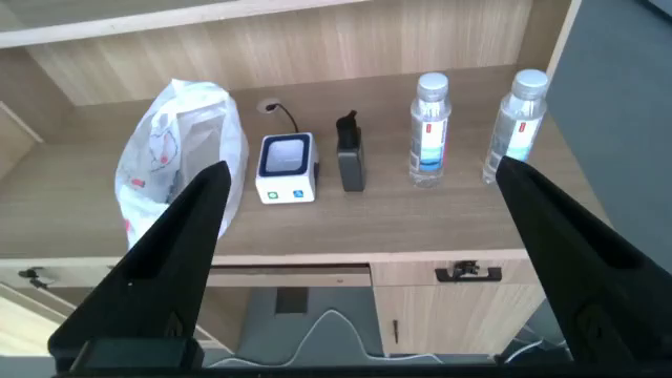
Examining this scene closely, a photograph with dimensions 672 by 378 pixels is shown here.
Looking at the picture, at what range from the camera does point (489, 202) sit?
1.812 ft

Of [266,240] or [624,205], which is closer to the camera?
[266,240]

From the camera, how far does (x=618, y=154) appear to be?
4.721 ft

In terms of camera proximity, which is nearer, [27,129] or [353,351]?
[27,129]

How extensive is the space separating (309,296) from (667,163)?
153.7 cm

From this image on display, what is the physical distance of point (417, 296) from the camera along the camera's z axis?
685 millimetres

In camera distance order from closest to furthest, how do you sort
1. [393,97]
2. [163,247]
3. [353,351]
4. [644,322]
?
[644,322]
[163,247]
[393,97]
[353,351]

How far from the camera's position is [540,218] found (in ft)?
0.301

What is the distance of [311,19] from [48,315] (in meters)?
0.998

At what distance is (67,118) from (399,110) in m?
0.850

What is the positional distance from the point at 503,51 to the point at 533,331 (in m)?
0.869

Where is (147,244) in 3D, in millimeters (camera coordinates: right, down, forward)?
(-46, 14, 82)

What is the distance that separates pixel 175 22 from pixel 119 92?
1.357ft

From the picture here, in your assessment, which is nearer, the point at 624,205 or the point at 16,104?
the point at 16,104

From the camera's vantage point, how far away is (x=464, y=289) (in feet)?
2.135

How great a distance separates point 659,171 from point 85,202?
1941mm

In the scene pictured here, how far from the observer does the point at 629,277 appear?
70 millimetres

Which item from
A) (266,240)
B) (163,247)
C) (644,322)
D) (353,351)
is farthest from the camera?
(353,351)

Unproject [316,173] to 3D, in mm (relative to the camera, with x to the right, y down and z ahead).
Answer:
(-35, -24, 622)

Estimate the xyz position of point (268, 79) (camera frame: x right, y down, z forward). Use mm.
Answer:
(-166, -265, 839)

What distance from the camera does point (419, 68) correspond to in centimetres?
80.5

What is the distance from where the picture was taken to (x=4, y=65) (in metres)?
0.761

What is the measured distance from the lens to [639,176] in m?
1.367
